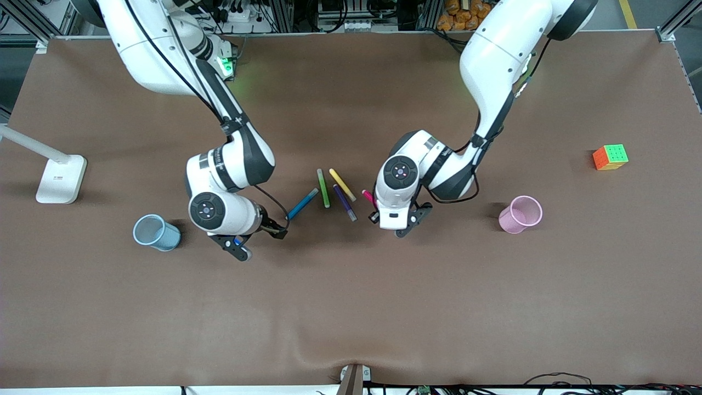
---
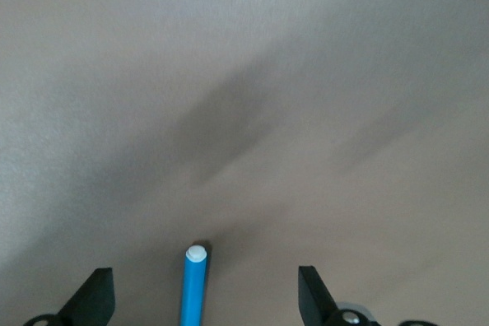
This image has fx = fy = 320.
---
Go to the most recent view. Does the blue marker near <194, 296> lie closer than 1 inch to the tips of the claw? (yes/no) no
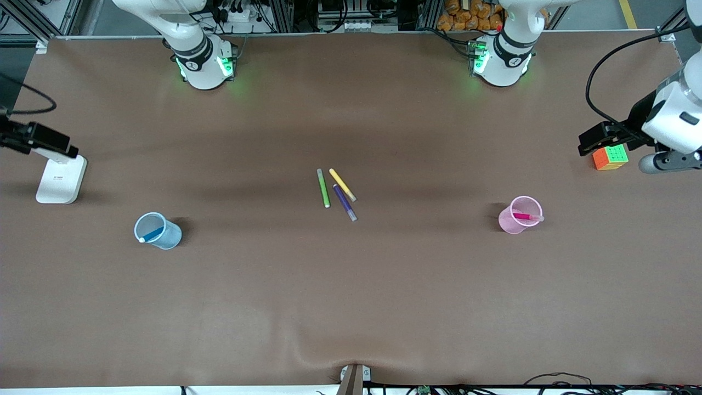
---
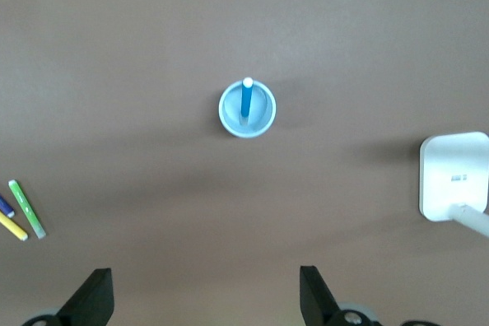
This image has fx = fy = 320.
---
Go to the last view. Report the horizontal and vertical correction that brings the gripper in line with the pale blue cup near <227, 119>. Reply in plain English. Needs 1 inch to the right and 3 inches up to point at the pale blue cup near <227, 119>.
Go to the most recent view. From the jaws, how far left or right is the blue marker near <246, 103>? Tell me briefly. Something like 2 inches to the right.
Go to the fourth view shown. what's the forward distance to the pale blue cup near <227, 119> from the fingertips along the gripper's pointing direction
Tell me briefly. 16 inches from the fingertips.
